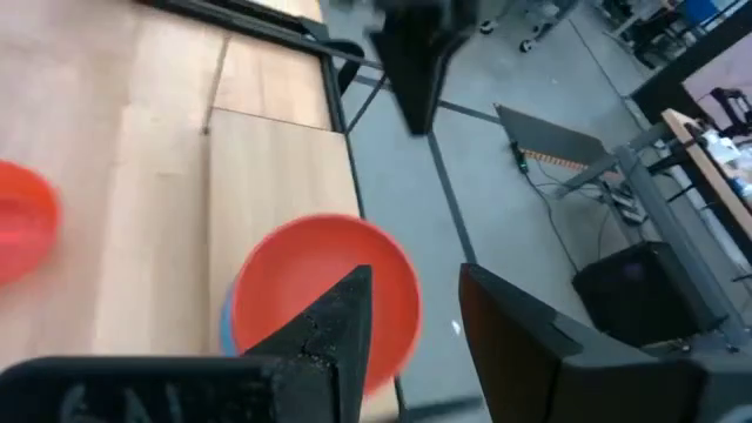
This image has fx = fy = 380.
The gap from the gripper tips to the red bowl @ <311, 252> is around 24 cm.
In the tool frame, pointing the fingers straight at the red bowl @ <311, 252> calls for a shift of 7 cm left and 10 cm down.
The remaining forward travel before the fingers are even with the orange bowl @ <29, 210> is 26 cm.
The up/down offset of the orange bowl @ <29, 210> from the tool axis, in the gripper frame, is 7 cm down.
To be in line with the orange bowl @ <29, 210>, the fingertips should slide 36 cm left.
